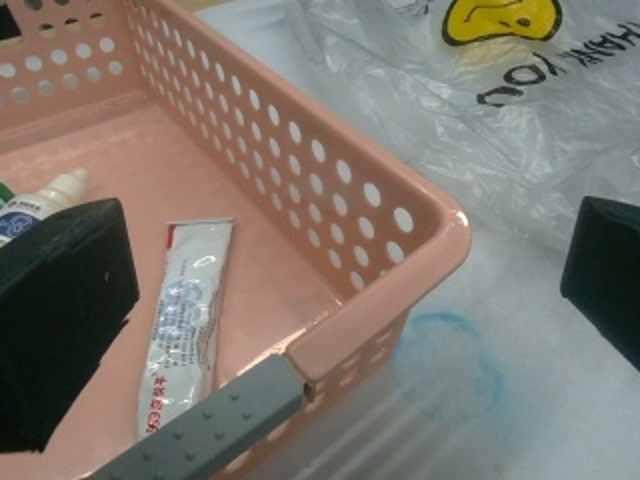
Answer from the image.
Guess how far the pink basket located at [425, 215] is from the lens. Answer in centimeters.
Roughly 13 cm

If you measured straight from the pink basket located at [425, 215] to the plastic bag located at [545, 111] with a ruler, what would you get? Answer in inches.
Roughly 9 in

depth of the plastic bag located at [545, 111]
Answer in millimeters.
Roughly 304 mm

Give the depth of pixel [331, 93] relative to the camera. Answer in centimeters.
Roughly 32 cm

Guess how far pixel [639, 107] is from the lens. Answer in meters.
Roughly 0.31 m

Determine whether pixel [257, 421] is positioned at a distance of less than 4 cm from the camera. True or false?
False

